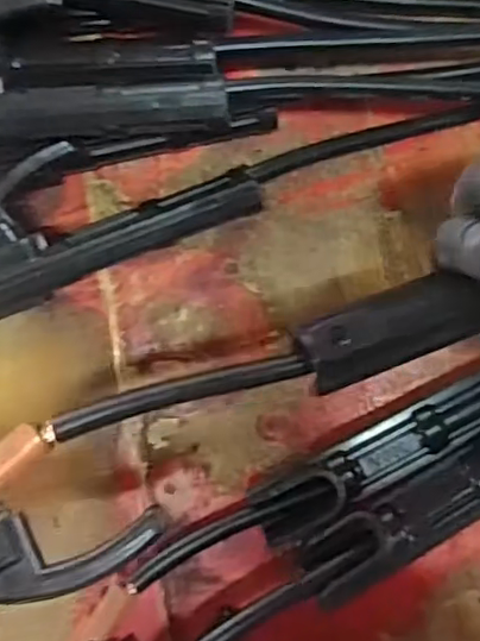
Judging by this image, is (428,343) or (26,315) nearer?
(428,343)

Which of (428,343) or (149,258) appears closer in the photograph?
(428,343)

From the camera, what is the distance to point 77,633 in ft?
1.201

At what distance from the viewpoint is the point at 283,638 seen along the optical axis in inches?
14.65

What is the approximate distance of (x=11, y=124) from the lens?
0.335m

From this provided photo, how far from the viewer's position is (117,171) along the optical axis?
39.4 cm

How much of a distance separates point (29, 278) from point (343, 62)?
0.217 meters

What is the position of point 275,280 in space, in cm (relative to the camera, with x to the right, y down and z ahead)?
(2.0, -2.4, 38.9)

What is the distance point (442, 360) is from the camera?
39.2 centimetres

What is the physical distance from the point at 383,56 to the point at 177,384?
0.234 meters

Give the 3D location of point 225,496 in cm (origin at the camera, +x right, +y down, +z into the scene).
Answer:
(-0.7, 9.2, 38.9)

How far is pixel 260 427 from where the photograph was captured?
15.21 inches

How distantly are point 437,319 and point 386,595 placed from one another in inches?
6.73

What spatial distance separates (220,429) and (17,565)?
0.445 ft

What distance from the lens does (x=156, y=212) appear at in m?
0.360

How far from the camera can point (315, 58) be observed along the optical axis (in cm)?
39.3

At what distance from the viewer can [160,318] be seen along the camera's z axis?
0.390 m

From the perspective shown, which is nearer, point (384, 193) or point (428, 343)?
point (428, 343)

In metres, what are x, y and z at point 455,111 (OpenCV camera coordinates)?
(0.128, -0.124, 0.394)

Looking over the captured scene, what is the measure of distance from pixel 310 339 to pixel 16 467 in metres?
0.122

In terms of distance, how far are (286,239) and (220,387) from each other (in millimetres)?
131
